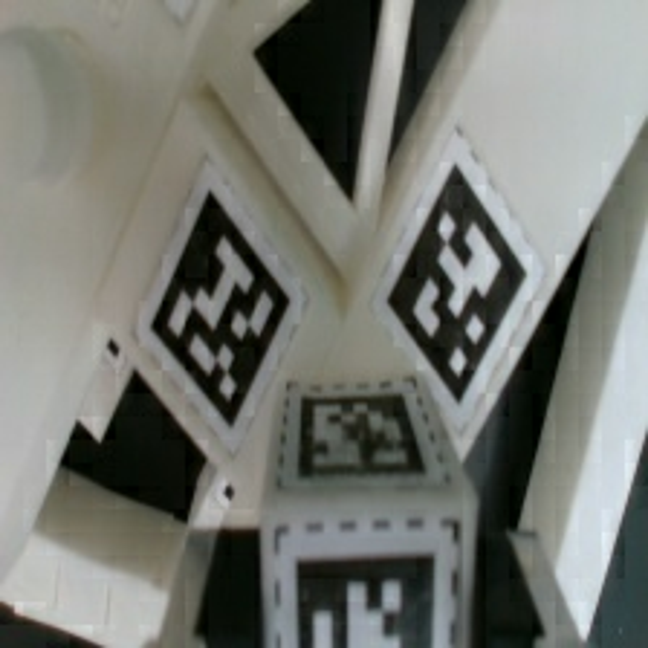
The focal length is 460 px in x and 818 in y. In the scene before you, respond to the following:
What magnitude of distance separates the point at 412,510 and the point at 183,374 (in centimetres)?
5.2

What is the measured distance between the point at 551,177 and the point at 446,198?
2.1cm

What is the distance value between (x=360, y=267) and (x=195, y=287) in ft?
0.111

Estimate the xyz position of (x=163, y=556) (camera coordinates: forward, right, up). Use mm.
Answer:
(192, -69, -56)

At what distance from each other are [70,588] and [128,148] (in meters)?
0.137

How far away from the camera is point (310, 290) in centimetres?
9.3

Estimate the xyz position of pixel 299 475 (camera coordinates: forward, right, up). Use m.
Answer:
(0.068, -0.004, -0.013)

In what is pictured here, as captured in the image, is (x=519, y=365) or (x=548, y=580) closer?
(x=548, y=580)

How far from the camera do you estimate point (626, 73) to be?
0.287ft

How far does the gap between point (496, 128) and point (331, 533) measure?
0.184ft

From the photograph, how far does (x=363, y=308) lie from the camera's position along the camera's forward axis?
0.095 metres

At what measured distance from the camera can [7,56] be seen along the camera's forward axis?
0.068 metres

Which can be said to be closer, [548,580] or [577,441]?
[548,580]

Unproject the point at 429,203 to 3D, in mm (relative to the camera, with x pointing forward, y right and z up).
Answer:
(92, 20, 13)

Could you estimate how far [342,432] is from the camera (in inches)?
2.97

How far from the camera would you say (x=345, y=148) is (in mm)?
182

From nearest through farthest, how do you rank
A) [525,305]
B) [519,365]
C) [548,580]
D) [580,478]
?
1. [548,580]
2. [525,305]
3. [580,478]
4. [519,365]

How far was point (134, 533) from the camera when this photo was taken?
0.638 ft

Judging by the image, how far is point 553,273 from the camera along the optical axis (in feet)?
0.309

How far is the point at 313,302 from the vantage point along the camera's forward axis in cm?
9.3

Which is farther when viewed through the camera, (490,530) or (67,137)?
(490,530)

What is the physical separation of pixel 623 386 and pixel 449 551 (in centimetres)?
13.7

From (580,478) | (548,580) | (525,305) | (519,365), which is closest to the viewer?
(548,580)
